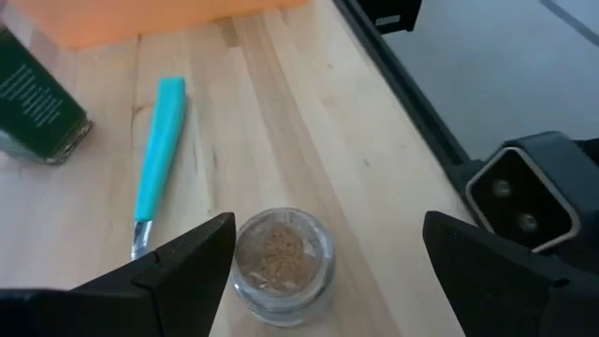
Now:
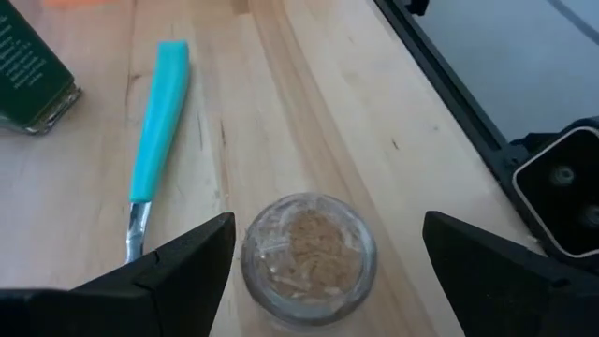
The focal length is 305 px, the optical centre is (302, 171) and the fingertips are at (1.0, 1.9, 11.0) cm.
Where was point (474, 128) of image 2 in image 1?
[440, 146]
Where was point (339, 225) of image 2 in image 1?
[303, 235]
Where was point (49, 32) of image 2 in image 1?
[64, 70]
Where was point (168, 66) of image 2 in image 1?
[167, 100]
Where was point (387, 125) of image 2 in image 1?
[361, 146]
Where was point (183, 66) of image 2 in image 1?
[180, 100]
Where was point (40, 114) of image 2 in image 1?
[58, 147]
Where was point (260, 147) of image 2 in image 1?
[247, 169]
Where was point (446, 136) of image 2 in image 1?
[413, 153]
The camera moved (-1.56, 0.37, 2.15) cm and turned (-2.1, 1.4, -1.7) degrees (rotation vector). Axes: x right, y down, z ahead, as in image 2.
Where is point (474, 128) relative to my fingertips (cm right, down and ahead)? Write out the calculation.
Same point in image 1: (440, 146)
Lens distortion: small
With the camera's turn undone = (440, 146) rotated by (2.1, -1.4, 1.7) degrees = (432, 139)
Disparity in x = 432 − 474 = -42 px
Pixels from centre = 432 − 302 = 130 px
Depth = (focal length × move right − pixels from centre × move ahead) / disparity = (305 × (-1.56) − 130 × 2.15) / (-42) = (-475.8 − 279.5) / (-42) = -755.3 / (-42) = 18.0 cm
Right of the camera ≈ 10.3 cm
Down from the camera ≈ -2.5 cm
From the fingertips = (right, down, depth) − fingertips = (10.3, -2.5, 18.0) − (1.0, 1.9, 11.0) = (9.3, -4.4, 7.0) cm
Between the fingers? no
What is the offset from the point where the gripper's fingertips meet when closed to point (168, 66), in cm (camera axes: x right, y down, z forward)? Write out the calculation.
Same point in image 1: (167, 100)
Lens distortion: small
With the camera's turn undone = (167, 100) rotated by (2.1, -1.4, 1.7) degrees = (159, 83)
Disparity in y = 83 − 66 = 17 px
Pixels from centre = 83 − 171 = -88 px
Depth = (focal length × move down − pixels from centre × move ahead) / disparity = (305 × 0.37 − (-88) × 2.15) / 17 = (112.85 − (-189.2)) / 17 = 302.05 / 17 = 17.8 cm
Right of the camera = (x − centre x) × depth / focal length = (168 − 302) × 17.8 / 305 = -7.8 cm
Down from the camera = (y − centre y) × depth / focal length = (66 − 171) × 17.8 / 305 = -6.1 cm
From the fingertips = (right, down, depth) − fingertips = (-7.8, -6.1, 17.8) − (1.0, 1.9, 11.0) = (-8.8, -8.0, 6.8) cm
Between the fingers? no
